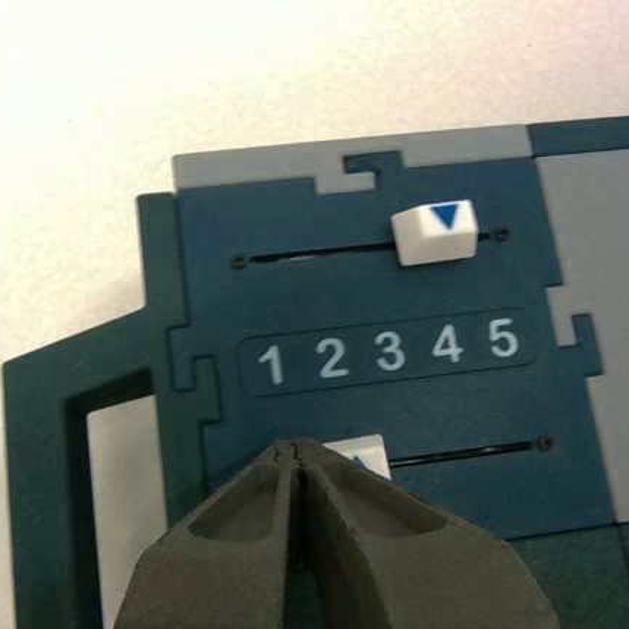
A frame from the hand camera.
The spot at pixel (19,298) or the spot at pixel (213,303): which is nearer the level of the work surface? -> spot at pixel (19,298)
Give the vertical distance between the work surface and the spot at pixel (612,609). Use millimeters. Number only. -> 89
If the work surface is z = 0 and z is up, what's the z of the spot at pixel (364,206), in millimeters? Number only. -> 88
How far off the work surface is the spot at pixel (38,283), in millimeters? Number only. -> 0
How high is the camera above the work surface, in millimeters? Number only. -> 244
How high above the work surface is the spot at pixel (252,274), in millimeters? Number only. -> 88
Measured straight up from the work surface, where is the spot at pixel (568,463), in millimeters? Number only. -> 89
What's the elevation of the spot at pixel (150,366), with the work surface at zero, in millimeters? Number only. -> 88
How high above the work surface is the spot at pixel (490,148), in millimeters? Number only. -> 88
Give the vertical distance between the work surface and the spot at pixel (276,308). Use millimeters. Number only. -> 88
